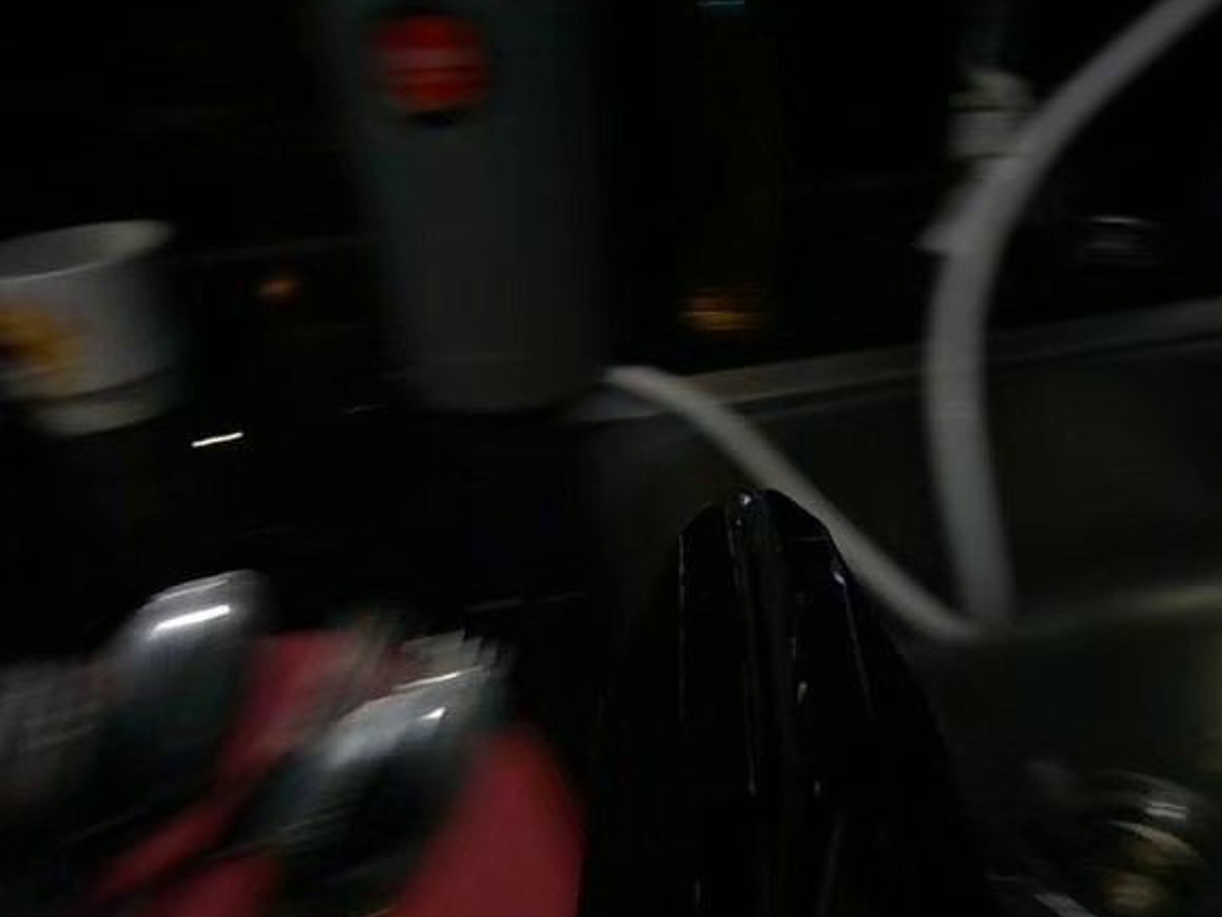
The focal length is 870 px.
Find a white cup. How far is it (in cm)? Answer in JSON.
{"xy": [85, 332], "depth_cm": 38.8}
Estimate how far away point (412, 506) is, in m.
0.357
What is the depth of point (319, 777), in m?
0.212
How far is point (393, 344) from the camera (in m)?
0.483
